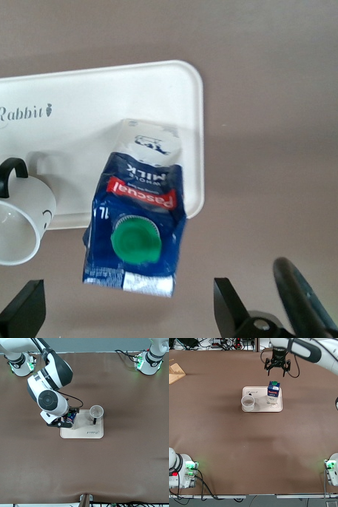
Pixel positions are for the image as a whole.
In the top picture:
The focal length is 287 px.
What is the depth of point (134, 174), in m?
0.247
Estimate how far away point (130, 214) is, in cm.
20.6
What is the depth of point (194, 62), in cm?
34.0
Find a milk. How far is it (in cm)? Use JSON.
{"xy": [134, 222], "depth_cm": 20.2}
